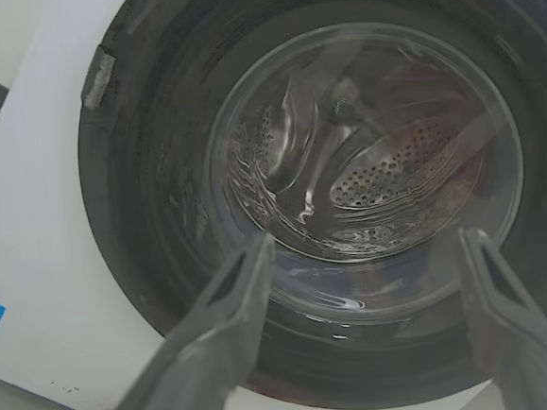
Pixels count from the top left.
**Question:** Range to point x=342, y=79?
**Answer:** About 443 mm

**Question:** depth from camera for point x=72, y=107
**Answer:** About 455 mm

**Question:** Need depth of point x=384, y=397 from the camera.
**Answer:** About 496 mm

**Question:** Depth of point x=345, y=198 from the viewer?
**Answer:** About 517 mm

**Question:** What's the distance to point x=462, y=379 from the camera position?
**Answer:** About 475 mm

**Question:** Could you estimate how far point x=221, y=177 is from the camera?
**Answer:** About 491 mm

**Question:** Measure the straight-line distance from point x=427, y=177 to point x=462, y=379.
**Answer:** About 228 mm

